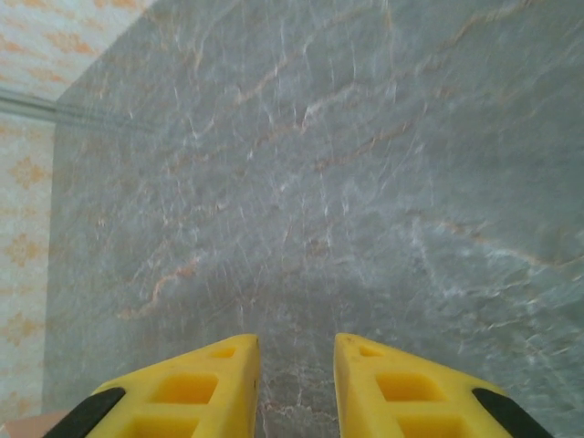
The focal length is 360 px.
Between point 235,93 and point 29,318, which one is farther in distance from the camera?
point 29,318

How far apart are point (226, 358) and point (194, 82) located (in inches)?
10.00

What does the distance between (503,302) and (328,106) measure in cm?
11.7

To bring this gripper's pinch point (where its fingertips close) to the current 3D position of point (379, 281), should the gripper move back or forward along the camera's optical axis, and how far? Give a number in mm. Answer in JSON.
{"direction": "forward", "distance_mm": 63}

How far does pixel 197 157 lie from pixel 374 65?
6.23 inches

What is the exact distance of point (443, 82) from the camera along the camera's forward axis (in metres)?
0.14

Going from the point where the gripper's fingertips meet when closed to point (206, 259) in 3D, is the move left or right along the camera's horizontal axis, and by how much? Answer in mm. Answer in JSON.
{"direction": "left", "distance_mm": 65}

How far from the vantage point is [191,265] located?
273 mm

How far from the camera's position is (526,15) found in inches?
4.73

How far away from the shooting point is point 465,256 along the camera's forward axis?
5.16 inches

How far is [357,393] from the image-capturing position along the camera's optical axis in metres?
0.06

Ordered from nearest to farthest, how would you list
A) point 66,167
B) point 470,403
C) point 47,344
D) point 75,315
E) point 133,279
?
point 470,403 < point 133,279 < point 75,315 < point 66,167 < point 47,344

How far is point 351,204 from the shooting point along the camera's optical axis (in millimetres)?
169

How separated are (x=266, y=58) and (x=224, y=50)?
0.171 ft

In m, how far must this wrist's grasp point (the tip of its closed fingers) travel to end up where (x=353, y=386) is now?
0.03

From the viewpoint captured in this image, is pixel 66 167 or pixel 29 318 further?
pixel 29 318

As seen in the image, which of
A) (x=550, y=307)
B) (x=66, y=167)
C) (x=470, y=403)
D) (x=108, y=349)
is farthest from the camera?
(x=66, y=167)

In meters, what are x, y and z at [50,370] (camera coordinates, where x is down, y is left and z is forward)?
(0.257, 0.410, 0.590)

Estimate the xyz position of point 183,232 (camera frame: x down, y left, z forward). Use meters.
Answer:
(0.013, 0.089, 0.283)

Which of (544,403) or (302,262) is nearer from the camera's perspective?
(544,403)

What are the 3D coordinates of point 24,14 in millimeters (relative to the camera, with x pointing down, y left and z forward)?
(-216, 290, 379)

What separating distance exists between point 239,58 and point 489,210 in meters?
0.19

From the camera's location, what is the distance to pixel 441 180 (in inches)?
5.46

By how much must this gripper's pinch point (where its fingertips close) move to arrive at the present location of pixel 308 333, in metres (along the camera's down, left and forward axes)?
(0.026, -0.006, 0.091)

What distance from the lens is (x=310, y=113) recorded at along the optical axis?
0.623 feet

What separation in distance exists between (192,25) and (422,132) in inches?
9.13

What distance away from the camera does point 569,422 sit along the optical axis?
0.354 feet
